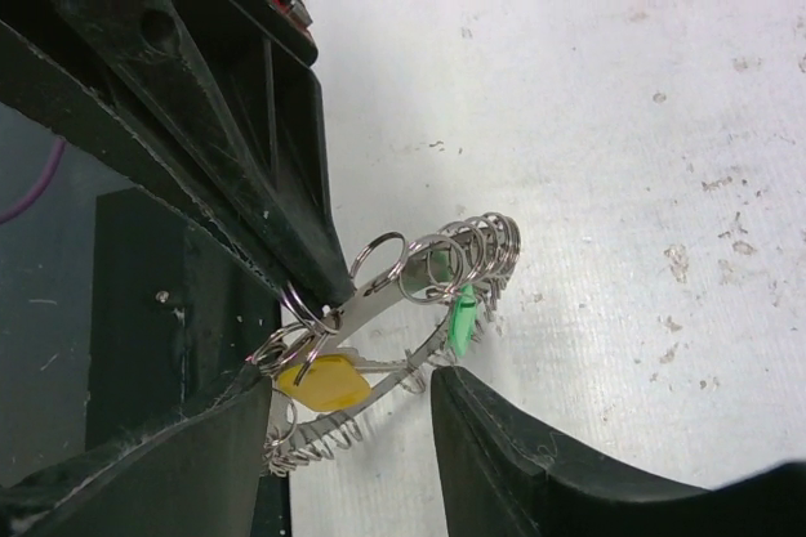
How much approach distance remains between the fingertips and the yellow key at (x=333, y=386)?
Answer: 9 mm
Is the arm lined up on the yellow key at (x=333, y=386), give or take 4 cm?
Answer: yes
